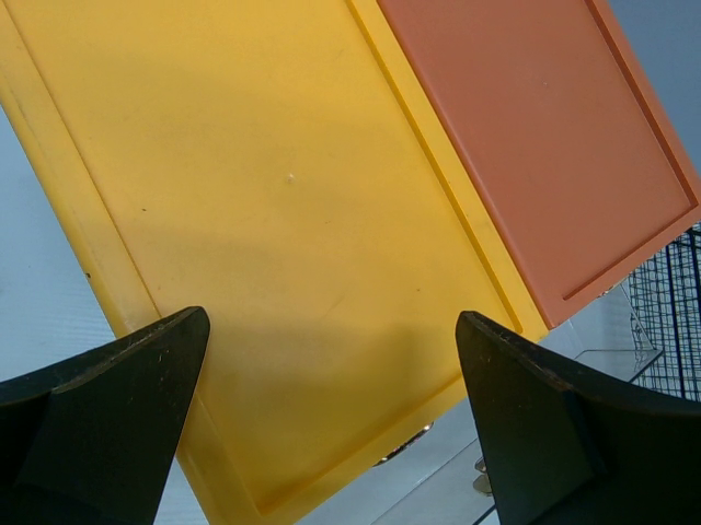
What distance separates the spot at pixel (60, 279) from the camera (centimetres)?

33.9 centimetres

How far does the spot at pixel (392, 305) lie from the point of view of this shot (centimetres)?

17.6 centimetres

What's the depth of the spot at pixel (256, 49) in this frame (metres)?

0.176 metres

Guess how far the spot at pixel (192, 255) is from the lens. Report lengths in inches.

6.0 inches

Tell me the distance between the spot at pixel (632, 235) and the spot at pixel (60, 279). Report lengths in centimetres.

40.1 centimetres

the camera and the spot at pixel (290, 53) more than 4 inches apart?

yes

